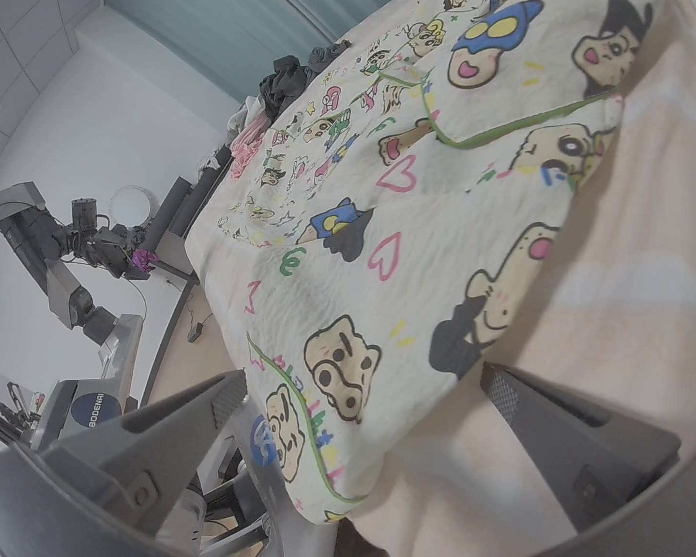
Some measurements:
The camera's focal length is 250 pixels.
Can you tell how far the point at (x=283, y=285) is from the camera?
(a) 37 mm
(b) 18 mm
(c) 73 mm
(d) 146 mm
d
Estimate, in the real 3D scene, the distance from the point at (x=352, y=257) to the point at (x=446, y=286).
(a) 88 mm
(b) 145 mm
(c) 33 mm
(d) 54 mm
d
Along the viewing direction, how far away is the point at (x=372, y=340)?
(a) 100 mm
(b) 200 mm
a
